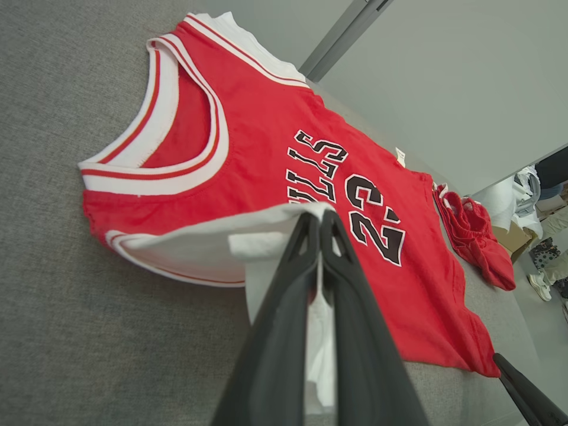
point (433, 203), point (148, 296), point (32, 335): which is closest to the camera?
point (32, 335)

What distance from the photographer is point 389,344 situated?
6.1cm

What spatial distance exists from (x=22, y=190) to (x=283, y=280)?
0.470 ft

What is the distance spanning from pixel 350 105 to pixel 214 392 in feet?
2.616

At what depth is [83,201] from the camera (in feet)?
0.506

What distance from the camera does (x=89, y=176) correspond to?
6.17 inches

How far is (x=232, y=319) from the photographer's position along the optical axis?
180 millimetres

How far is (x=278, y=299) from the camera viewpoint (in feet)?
0.236

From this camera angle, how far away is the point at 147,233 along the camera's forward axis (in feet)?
0.538

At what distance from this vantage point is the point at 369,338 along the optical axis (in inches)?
2.45

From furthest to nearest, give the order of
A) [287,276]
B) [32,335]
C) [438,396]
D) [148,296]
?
[438,396]
[148,296]
[32,335]
[287,276]

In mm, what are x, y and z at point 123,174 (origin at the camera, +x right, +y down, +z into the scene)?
(-87, -21, 166)

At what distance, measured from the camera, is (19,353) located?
123 mm

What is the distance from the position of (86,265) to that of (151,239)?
3.2cm

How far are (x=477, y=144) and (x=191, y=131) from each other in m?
1.053

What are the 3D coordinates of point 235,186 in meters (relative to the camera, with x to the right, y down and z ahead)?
(-0.034, -0.018, 0.213)

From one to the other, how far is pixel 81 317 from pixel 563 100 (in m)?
1.211

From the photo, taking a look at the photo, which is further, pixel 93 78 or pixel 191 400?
pixel 93 78

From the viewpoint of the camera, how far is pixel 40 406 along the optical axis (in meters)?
0.121

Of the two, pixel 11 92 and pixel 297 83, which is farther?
pixel 297 83

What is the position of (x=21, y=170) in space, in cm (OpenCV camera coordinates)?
(-12.7, -2.1, 14.7)

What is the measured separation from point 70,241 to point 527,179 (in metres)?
1.762
